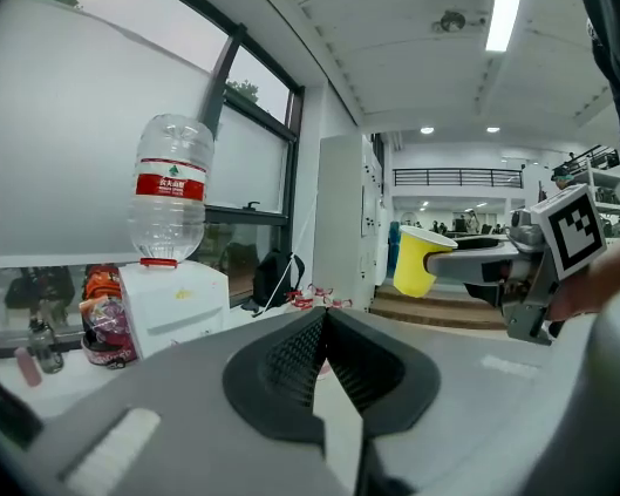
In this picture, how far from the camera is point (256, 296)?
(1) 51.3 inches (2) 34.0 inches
1
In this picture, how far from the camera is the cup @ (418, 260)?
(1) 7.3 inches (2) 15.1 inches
1
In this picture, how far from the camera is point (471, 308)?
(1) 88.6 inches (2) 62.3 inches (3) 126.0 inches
2
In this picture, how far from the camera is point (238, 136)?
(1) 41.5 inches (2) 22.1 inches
1
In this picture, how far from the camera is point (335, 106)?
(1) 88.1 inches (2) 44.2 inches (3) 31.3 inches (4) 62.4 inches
4
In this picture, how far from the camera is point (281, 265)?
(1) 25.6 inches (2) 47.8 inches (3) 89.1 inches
2
